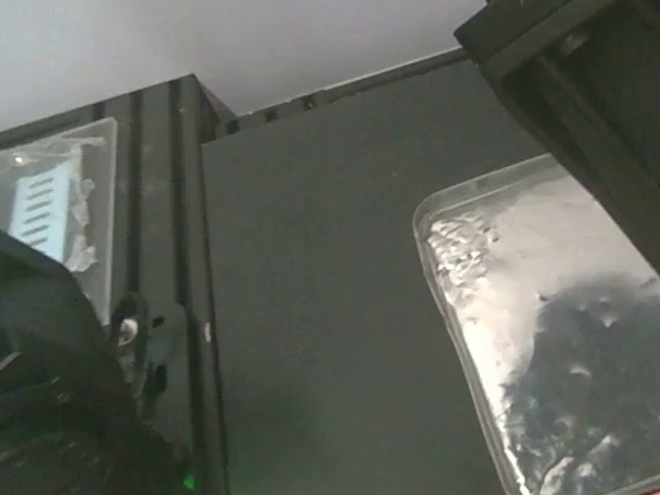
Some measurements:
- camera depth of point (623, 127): 136 mm.
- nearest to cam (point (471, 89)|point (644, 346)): Point (644, 346).
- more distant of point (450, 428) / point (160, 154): Point (160, 154).
